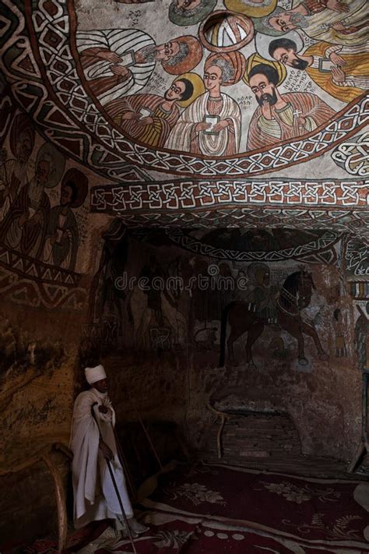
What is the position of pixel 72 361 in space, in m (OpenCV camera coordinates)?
(-1.28, 0.97, 5.27)

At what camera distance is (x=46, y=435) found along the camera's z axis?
15.9ft

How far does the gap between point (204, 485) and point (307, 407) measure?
2.42 metres

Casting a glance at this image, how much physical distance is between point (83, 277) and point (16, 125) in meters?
1.99

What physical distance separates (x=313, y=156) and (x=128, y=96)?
1.84 metres

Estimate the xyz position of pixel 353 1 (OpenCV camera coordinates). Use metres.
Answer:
(1.09, -1.78, 2.99)

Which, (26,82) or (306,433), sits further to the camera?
(306,433)

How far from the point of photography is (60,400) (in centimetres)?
507

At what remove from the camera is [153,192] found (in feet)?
17.2

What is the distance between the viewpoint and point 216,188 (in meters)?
5.13

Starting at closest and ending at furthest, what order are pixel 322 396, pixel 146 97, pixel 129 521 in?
pixel 146 97, pixel 129 521, pixel 322 396

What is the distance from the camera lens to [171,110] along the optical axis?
4.13 meters

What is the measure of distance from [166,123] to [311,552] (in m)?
4.45

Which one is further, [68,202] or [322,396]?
[322,396]

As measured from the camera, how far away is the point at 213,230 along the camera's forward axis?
7746 mm

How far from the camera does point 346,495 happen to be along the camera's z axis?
6.23 metres

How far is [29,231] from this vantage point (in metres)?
4.44

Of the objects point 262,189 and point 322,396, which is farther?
point 322,396

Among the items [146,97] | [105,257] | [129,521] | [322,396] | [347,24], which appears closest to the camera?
[347,24]

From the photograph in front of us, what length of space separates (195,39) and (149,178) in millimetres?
1851

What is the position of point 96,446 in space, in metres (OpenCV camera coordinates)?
(-0.92, 1.76, 4.82)

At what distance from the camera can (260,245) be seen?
802 cm

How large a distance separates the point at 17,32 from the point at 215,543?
16.3 ft
